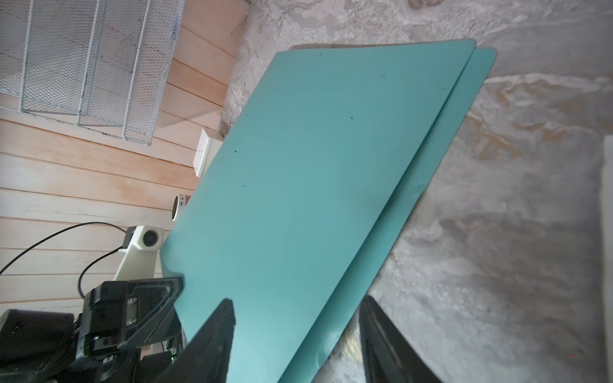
the point at column 82, row 328 distance from lens: 22 centimetres
viewer distance to the point at column 398, row 249: 13 centimetres
the point at column 445, row 339 depth: 11 centimetres
larger camera distance the point at column 282, row 16 or the point at column 64, row 276: The point at column 64, row 276
measured distance the point at column 398, row 249 to the point at column 82, row 328: 31 centimetres
depth of the point at column 272, row 28: 37 centimetres
camera-to-point at column 158, row 223 distance: 65 centimetres
